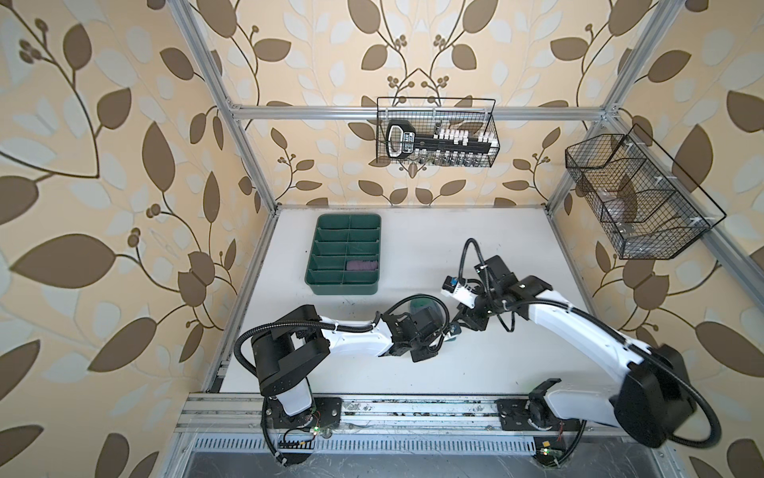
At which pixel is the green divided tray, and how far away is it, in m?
(345, 237), 1.048 m
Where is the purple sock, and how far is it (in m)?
(353, 265), 0.982 m
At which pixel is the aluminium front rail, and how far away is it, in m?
(201, 413), 0.766 m
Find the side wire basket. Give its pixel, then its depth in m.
(650, 208), 0.737 m
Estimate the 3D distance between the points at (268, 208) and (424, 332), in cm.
89.2
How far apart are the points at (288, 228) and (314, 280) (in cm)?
30.0
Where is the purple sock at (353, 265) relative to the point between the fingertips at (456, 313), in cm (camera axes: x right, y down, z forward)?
-31.0, -12.1, 16.1
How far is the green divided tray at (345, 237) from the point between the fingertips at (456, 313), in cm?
46.6
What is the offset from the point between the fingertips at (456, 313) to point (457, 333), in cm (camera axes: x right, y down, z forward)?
-1.5, 2.9, -7.8
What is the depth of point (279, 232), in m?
1.17
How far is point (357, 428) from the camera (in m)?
0.73
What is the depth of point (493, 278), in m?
0.66
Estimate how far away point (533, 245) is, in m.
1.11
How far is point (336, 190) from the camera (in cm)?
119.5
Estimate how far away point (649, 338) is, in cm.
79.1
